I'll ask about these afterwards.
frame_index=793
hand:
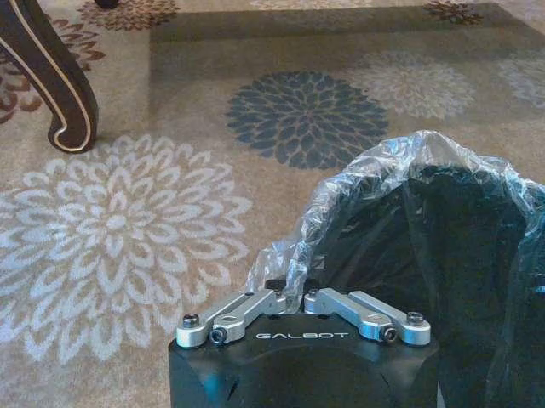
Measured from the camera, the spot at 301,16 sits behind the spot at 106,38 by 0.17 m.
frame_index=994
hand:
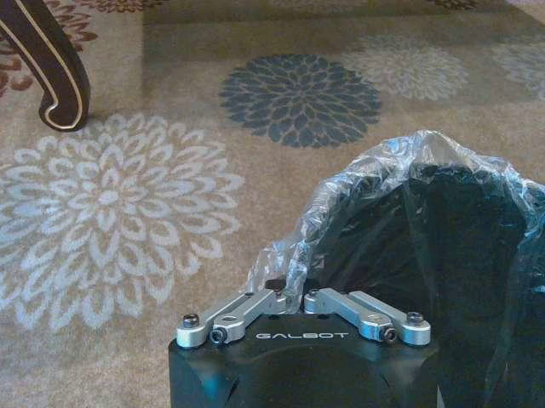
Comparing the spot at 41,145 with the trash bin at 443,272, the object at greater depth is the spot at 41,145.
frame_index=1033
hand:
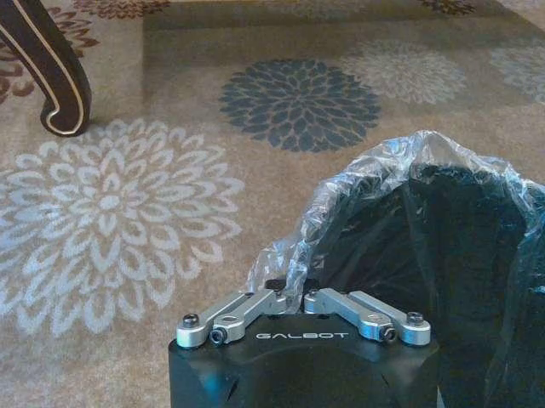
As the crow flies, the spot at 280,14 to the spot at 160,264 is 0.94 m.
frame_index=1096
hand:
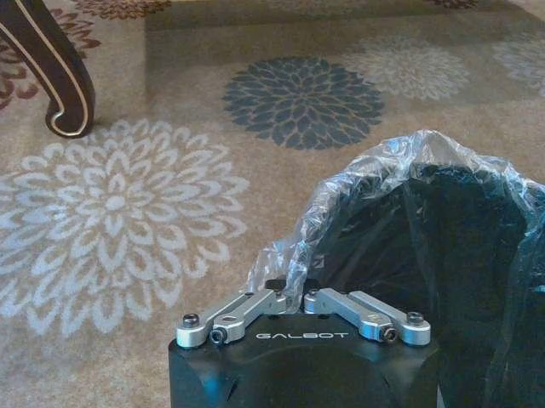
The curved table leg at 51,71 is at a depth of 0.56 m.
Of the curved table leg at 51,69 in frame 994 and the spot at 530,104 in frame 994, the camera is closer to the curved table leg at 51,69 in frame 994.
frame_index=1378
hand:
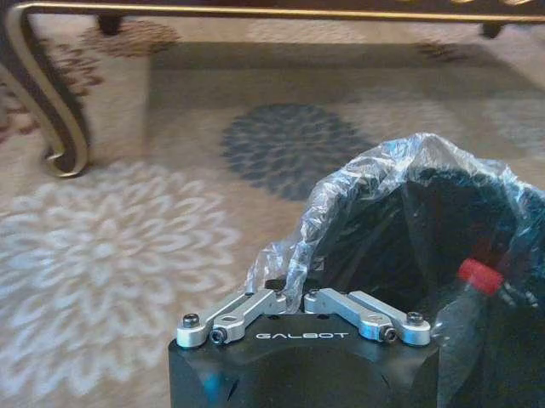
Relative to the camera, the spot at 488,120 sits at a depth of 0.97 m.
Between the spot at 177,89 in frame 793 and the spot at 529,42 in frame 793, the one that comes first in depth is the spot at 177,89 in frame 793.
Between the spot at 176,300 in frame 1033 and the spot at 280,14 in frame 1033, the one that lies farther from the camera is the spot at 280,14 in frame 1033.
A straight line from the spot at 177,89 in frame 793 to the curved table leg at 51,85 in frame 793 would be 0.31 m long.
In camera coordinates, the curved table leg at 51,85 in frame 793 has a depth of 0.55 m.
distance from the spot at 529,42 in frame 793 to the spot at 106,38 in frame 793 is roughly 1.33 m
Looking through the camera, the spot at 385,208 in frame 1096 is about 0.22 m away.
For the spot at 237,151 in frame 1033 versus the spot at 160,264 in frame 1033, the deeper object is the spot at 237,151 in frame 1033.
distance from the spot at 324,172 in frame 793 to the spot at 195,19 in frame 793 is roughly 0.75 m
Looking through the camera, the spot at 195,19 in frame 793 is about 1.07 m away.
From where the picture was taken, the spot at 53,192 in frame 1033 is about 0.57 m away.
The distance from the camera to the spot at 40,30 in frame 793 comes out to 0.50 m.
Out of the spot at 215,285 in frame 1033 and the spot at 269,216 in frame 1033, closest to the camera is the spot at 215,285 in frame 1033.
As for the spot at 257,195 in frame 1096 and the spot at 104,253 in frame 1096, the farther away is the spot at 257,195 in frame 1096.
